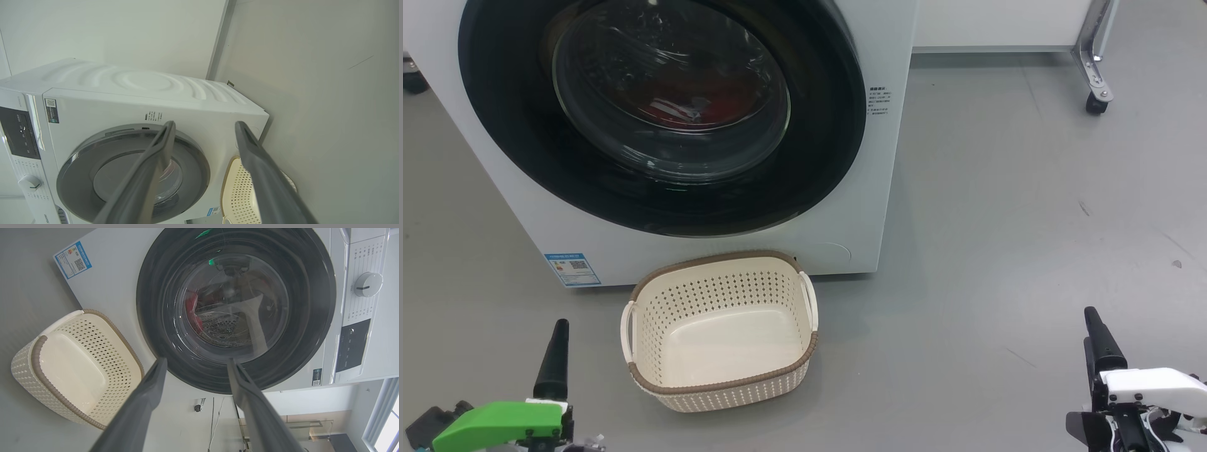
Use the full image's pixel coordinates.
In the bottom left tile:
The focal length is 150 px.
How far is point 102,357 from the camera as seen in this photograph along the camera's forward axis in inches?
17.85

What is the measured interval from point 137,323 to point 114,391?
0.20 meters

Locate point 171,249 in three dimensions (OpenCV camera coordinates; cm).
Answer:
(-5.6, -17.8, 31.2)

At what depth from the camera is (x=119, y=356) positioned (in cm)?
45.2

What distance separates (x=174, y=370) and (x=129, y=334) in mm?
166

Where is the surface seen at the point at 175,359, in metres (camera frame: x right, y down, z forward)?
(-0.064, 0.063, 0.425)

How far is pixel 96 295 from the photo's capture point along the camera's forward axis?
38.4cm

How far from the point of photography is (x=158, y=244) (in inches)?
11.96

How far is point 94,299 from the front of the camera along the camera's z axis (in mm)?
390

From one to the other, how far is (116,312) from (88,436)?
36.8cm

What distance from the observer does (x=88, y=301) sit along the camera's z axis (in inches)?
15.48

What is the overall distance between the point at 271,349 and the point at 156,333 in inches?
11.88

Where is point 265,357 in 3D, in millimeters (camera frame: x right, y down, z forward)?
(179, 56, 409)

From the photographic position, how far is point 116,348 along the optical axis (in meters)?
0.44

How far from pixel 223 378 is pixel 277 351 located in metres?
0.16

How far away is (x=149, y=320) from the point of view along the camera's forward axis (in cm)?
38.5

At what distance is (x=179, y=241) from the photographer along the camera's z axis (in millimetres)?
305

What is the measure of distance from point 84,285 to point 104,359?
210 millimetres
